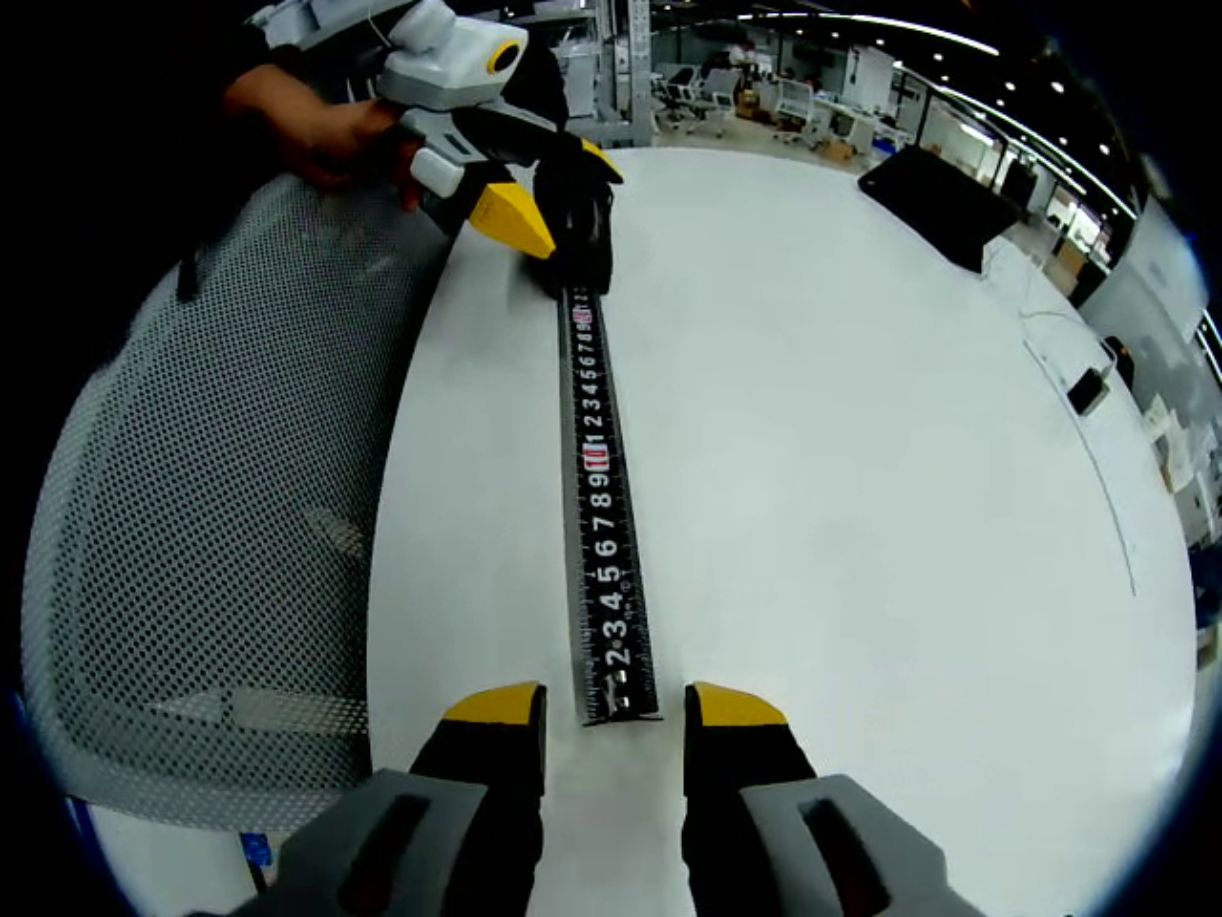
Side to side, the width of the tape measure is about 2.5 cm.
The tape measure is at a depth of 12.7 cm.
